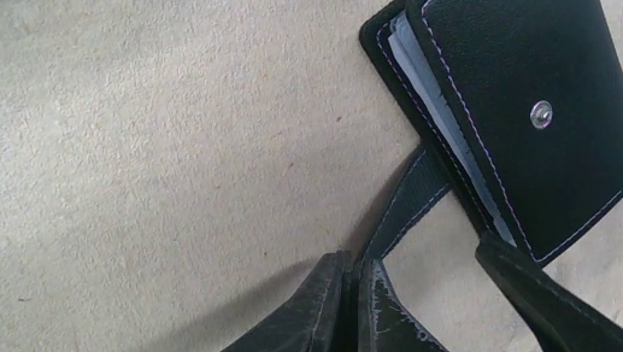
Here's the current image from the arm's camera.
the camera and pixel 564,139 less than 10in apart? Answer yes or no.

Yes

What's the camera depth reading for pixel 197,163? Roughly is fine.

6in

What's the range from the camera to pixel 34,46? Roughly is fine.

5in

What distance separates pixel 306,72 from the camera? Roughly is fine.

6in

